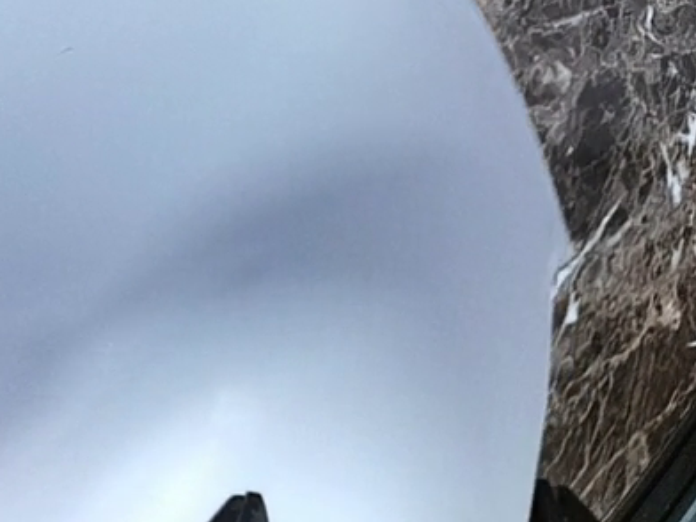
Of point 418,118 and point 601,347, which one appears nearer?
point 418,118

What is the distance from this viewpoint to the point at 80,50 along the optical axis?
0.127 metres

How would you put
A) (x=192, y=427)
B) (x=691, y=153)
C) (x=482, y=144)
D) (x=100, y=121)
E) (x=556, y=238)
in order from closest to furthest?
1. (x=100, y=121)
2. (x=192, y=427)
3. (x=482, y=144)
4. (x=556, y=238)
5. (x=691, y=153)

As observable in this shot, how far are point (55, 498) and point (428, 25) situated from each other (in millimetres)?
169

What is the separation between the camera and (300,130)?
0.154 meters

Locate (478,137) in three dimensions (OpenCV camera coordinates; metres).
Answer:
(0.040, -0.038, 0.182)

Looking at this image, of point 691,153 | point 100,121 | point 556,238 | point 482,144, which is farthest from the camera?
point 691,153

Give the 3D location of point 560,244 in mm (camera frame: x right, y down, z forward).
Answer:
(77, -5, 212)

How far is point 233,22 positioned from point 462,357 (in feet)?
0.405

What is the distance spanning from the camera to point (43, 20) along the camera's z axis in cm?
12.1

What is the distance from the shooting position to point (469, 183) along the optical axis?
18.2cm

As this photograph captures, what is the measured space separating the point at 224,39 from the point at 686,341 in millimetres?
236

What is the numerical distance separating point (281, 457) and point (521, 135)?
0.128m

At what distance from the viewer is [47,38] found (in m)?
0.123

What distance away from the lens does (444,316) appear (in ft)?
0.613

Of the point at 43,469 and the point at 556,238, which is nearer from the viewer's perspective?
the point at 43,469

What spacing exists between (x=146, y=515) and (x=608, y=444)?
0.609 ft

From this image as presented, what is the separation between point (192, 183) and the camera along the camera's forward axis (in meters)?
0.145

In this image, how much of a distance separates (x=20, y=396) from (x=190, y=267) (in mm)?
56

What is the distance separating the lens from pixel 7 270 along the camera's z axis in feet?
0.426

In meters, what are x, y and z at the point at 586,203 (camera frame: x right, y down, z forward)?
(0.089, -0.021, 0.215)

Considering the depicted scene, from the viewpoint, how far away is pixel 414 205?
174 millimetres

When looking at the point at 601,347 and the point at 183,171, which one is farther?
the point at 601,347
